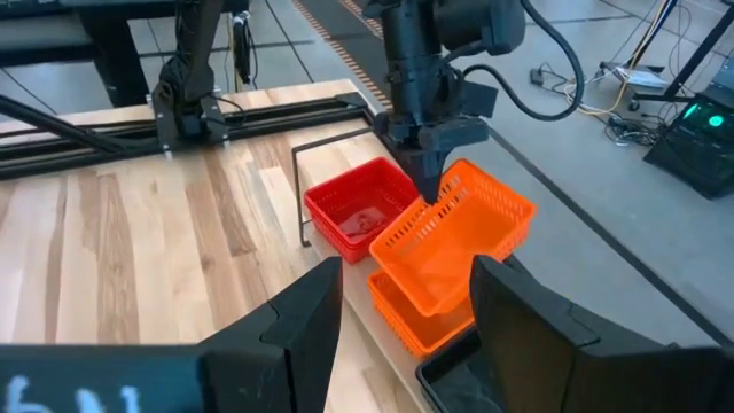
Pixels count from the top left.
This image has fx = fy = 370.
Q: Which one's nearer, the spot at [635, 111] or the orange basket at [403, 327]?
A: the orange basket at [403, 327]
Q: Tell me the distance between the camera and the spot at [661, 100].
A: 2.86 m
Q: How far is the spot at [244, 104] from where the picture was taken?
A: 0.85 m
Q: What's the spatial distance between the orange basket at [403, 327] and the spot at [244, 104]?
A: 0.65 m
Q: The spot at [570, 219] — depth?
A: 1.98 m
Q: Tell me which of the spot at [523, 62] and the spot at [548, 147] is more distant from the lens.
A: the spot at [523, 62]
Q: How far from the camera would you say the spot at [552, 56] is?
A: 3.49 m
